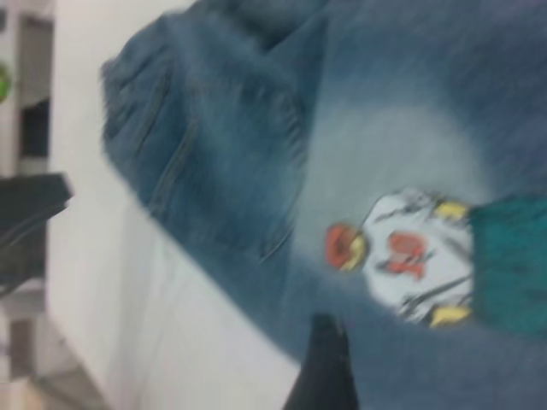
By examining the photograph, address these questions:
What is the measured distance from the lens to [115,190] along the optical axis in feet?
1.90

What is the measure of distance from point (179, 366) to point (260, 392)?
12.6cm

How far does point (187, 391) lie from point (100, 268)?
0.727 ft

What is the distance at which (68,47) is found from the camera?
685 millimetres

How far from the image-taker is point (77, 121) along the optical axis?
67.1 centimetres

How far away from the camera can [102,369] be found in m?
0.63

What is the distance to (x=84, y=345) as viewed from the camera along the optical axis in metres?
0.68

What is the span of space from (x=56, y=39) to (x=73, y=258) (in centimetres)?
30.2

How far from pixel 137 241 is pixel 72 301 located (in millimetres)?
237

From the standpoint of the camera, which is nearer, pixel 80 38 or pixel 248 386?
pixel 248 386

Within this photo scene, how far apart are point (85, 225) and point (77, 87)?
0.576ft

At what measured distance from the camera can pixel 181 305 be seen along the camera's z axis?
46.8cm

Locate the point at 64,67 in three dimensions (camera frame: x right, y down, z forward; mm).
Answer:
(-274, -191, 705)

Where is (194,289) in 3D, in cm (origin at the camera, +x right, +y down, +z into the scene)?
(-6.4, 6.8, 44.7)

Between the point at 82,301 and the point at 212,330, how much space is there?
32.0 centimetres

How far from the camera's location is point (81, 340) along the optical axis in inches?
27.09

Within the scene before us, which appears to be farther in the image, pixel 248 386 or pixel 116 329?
pixel 116 329

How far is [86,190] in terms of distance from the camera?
2.140ft

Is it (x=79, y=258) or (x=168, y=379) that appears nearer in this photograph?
(x=168, y=379)

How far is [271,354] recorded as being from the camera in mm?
365

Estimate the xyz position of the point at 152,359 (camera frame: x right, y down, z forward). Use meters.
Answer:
(-0.116, 0.149, 0.522)
